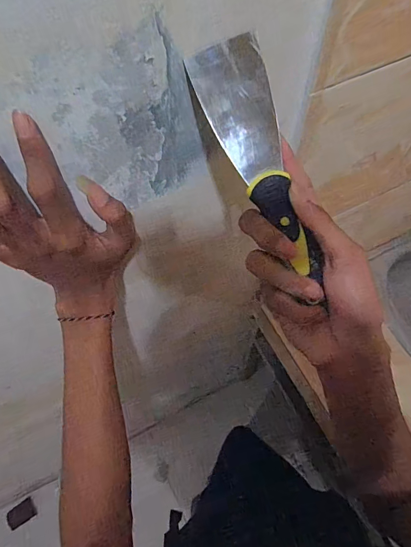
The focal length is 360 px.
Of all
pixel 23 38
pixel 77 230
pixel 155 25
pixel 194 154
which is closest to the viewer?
pixel 23 38

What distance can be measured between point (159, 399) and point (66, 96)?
1018 mm

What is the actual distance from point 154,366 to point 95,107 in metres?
0.97

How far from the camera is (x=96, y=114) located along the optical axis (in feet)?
0.80

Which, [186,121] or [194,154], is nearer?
[186,121]

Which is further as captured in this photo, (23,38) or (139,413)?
(139,413)

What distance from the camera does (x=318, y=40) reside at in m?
0.27

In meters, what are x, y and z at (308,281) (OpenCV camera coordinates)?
(0.072, 0.006, 0.253)

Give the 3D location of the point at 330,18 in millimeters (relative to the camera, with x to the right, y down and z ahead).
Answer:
(89, -183, 260)

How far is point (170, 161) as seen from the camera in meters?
0.31

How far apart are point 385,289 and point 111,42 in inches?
28.34

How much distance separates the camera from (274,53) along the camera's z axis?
265 mm

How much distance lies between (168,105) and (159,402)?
3.273 feet

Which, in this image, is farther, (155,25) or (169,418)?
(169,418)

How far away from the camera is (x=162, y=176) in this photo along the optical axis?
0.32 meters

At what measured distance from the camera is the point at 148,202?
34.1cm

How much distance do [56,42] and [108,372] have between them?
0.29 meters

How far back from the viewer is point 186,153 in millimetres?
312

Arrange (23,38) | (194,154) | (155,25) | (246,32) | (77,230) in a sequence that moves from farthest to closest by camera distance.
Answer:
1. (194,154)
2. (77,230)
3. (246,32)
4. (155,25)
5. (23,38)

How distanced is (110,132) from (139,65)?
51mm

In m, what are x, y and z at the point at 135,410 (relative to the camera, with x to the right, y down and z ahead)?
(-0.209, 0.410, 1.079)

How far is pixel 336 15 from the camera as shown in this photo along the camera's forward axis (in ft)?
0.85

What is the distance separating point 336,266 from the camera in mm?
247
